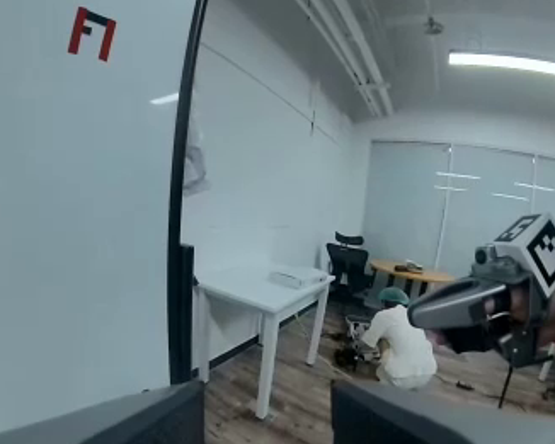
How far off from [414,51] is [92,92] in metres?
4.015

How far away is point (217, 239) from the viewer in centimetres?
167.5

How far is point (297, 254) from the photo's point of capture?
2.647 meters

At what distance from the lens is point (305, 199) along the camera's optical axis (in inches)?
105.15

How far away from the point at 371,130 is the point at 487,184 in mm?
1728

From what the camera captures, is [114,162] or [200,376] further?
[200,376]

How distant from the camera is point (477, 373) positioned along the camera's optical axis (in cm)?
187.3

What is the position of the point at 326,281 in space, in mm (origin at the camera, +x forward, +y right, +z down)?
(1810, 354, 426)

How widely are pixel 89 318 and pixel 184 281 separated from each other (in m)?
0.146

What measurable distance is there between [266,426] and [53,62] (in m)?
1.711

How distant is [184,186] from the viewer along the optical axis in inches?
15.91

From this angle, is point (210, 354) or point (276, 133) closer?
point (210, 354)

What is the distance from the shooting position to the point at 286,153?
2.298 meters

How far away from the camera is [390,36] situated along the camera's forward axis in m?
2.829

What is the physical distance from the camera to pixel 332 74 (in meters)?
3.012

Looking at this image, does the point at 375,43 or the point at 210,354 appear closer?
the point at 210,354

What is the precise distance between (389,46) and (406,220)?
226.9 centimetres

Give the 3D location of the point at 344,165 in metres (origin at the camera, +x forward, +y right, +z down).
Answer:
(3.549, 0.931, -0.789)

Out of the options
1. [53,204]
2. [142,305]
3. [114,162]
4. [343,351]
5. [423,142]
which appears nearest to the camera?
[53,204]

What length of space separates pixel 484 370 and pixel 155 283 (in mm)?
3058

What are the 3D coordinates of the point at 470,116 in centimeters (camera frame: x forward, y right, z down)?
(295.5, 255.1, -146.2)

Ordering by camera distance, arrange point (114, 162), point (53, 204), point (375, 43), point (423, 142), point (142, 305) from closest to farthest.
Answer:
1. point (53, 204)
2. point (114, 162)
3. point (142, 305)
4. point (375, 43)
5. point (423, 142)

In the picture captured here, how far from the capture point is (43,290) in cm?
20.0
